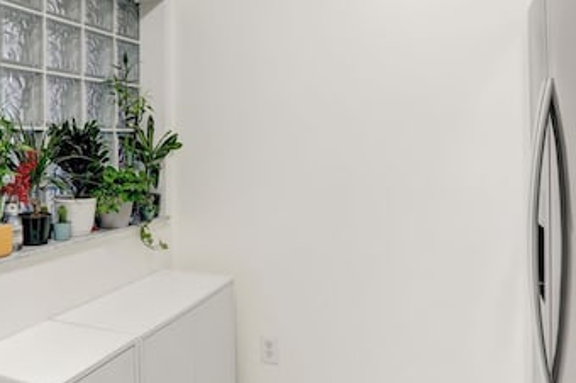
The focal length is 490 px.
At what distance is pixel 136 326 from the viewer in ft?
5.34

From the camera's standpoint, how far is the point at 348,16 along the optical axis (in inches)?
81.2

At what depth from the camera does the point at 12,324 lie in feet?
4.90

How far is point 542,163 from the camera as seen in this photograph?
147 centimetres

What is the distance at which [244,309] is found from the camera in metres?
2.32

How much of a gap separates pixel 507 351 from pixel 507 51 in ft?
3.63

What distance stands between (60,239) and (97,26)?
97 centimetres

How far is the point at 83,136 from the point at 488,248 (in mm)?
1624

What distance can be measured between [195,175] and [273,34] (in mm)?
752

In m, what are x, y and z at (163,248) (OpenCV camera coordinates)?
(-0.60, 0.26, 2.31)

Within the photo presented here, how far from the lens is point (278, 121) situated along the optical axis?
7.17ft

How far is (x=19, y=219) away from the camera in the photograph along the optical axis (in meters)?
1.55

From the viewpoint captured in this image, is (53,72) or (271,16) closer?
(53,72)

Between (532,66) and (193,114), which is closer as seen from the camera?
(532,66)

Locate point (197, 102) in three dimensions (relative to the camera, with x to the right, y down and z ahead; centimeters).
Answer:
(-44, -43, 229)

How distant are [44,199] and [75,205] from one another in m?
0.13

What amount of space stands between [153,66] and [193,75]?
0.22 metres

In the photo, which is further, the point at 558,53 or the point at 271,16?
the point at 271,16

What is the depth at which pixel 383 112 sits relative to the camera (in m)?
2.06

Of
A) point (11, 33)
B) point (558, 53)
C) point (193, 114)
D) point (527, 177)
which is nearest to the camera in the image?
point (558, 53)

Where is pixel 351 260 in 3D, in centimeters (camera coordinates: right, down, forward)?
(25, 28, 216)

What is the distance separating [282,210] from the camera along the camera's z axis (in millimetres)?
2227

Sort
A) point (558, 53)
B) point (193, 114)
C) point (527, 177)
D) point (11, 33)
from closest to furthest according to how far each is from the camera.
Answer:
point (558, 53), point (11, 33), point (527, 177), point (193, 114)
